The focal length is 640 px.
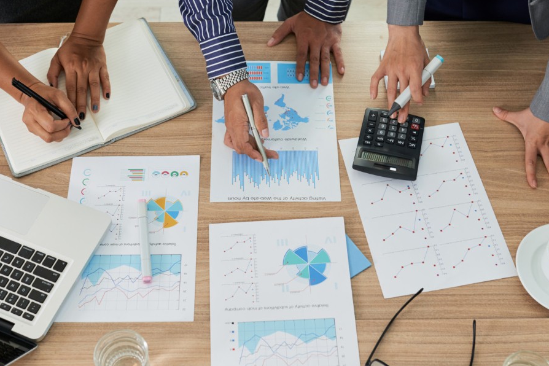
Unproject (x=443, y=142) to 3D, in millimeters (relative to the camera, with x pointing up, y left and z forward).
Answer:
(76, -316, 1203)

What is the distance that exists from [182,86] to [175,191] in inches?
9.2

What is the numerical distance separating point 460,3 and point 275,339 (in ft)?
3.02

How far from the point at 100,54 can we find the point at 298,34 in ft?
1.33

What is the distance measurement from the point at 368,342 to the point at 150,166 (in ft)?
1.61

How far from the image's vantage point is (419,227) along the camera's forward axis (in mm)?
1103

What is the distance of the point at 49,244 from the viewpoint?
3.42ft

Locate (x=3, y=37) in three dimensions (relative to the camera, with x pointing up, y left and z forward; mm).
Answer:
(305, 568, 1317)

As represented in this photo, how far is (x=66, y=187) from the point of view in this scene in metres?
1.14

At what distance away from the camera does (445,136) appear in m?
1.21

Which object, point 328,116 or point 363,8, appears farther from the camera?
point 363,8

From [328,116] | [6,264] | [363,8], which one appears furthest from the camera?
[363,8]

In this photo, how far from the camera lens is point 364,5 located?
2612 mm

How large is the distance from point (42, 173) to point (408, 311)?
68 cm

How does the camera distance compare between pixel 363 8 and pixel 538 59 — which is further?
pixel 363 8

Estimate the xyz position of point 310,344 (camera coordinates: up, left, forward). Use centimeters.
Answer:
(-25, -5, 99)

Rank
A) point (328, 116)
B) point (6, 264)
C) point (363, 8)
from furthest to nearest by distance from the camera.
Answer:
point (363, 8), point (328, 116), point (6, 264)

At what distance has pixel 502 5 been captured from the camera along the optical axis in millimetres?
1400

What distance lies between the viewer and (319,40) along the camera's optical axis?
129 cm

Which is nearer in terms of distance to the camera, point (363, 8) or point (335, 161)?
point (335, 161)

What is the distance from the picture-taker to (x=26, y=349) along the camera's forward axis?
3.15ft

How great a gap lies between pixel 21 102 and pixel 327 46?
2.00 ft

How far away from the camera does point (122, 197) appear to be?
1124 mm
